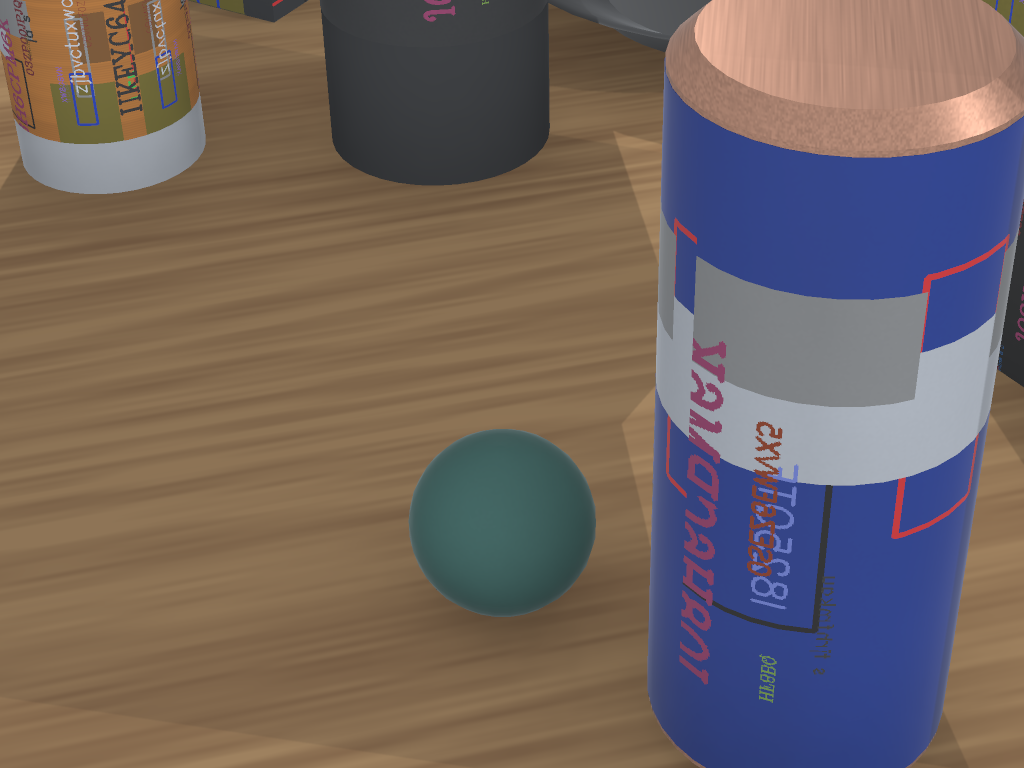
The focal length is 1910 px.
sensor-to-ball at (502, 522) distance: 34.7 centimeters.
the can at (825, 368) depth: 27.3 centimeters.
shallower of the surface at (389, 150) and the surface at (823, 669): The surface at (823, 669).
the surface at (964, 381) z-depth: 28.2 centimeters.
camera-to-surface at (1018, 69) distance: 26.3 centimeters.
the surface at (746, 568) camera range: 30.0 centimeters.
